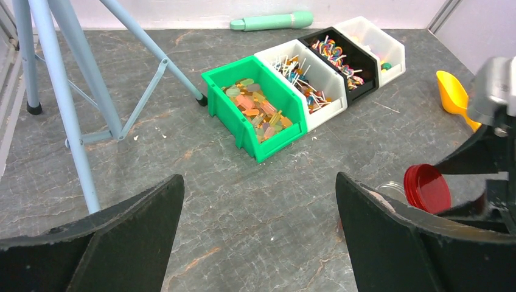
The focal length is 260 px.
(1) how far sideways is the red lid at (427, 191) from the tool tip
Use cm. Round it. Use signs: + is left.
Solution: -19
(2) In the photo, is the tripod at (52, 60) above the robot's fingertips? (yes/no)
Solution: Yes.
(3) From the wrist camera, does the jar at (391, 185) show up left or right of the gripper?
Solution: right
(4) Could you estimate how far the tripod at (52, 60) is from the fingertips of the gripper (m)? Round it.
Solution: 0.23
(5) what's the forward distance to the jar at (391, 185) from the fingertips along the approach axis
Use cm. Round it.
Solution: 17
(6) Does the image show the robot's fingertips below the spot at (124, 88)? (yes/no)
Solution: Yes.
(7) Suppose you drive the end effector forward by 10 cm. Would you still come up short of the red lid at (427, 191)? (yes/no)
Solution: No.
